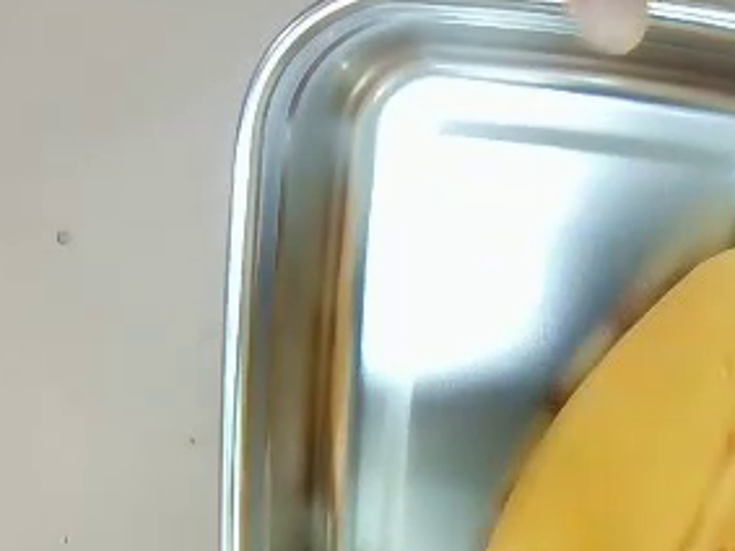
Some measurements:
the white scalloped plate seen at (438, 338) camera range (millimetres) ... No white scalloped plate visible.
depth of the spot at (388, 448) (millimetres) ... 229
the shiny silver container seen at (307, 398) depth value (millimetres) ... 212
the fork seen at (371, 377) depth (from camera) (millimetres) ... Not in the image.
